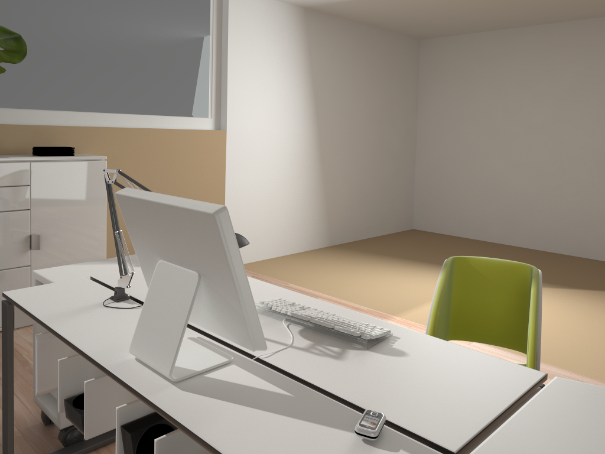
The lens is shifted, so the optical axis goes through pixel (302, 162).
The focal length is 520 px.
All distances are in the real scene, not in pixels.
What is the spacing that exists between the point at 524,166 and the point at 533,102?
2.49 feet

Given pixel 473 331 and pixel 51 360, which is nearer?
pixel 51 360

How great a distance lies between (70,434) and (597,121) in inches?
224

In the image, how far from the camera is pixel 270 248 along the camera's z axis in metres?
5.38

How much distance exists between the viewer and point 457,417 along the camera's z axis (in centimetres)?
111

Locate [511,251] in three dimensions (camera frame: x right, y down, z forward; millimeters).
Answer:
(2413, 1026, 6008)

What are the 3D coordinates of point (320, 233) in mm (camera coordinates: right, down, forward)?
(205, 809, 5918)

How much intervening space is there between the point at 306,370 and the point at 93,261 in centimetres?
147

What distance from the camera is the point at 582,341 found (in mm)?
3345

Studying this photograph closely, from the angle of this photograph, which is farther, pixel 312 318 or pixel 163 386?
pixel 312 318

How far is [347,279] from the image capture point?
466 centimetres

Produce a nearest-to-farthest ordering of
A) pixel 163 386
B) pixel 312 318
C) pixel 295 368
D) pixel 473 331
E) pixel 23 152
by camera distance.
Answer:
pixel 163 386 < pixel 295 368 < pixel 312 318 < pixel 473 331 < pixel 23 152

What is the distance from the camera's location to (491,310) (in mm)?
2020

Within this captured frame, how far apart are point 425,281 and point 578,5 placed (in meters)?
3.12

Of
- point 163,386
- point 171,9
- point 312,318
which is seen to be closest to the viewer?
point 163,386

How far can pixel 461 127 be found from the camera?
677 centimetres

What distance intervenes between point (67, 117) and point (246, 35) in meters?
1.85

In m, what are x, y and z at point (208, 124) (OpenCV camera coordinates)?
(-0.87, -0.36, 4.85)

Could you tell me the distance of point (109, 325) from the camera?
158 cm

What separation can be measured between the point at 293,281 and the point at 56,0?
292cm

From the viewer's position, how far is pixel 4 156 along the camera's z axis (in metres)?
3.38

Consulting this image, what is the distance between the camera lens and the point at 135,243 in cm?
147

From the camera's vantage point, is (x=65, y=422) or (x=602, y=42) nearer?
(x=65, y=422)
